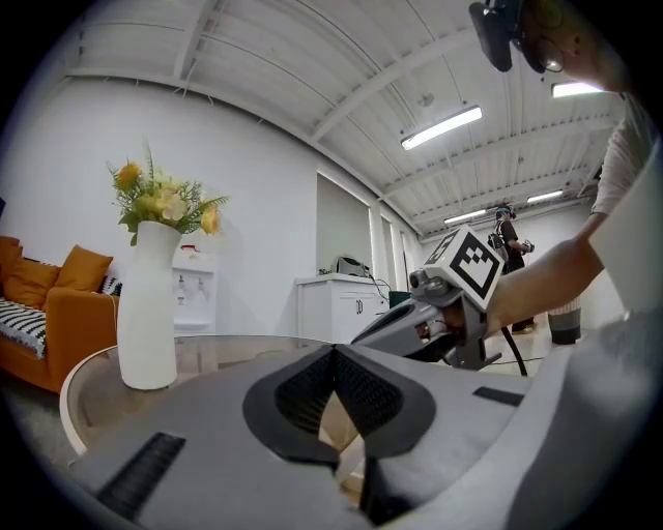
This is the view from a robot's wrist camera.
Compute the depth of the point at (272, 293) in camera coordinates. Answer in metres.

approx. 1.355 metres

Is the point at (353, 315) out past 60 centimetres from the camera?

yes

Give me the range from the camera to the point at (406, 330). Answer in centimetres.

approx. 13.4 centimetres

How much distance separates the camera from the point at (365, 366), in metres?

approx. 0.073 metres

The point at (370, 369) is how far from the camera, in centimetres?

approx. 7.0 centimetres

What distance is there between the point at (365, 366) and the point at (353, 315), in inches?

approx. 52.4 inches

